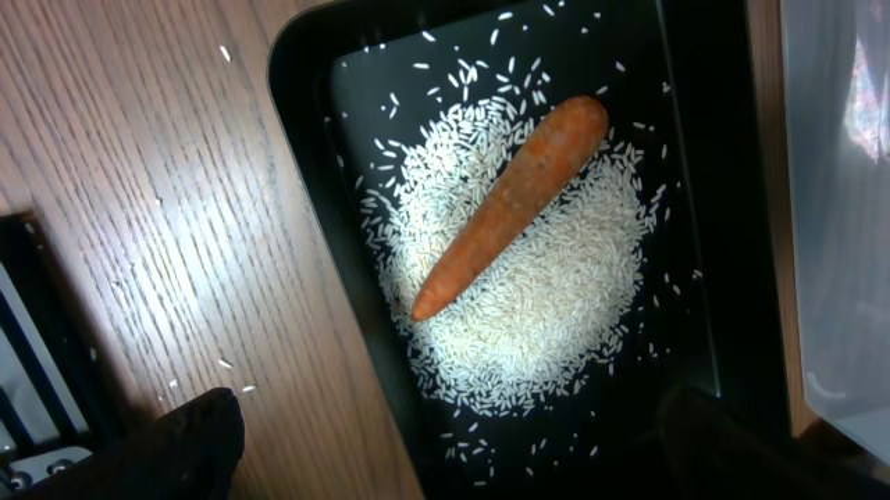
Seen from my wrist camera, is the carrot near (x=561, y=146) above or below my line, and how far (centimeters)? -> Up by 2.7 centimetres.
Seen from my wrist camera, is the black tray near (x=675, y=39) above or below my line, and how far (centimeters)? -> Up by 6.9 centimetres.
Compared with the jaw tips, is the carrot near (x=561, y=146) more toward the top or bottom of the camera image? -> Top.
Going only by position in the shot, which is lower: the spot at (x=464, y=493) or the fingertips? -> The spot at (x=464, y=493).
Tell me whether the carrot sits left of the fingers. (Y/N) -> N.
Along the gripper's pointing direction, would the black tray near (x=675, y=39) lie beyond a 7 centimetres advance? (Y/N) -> Y.
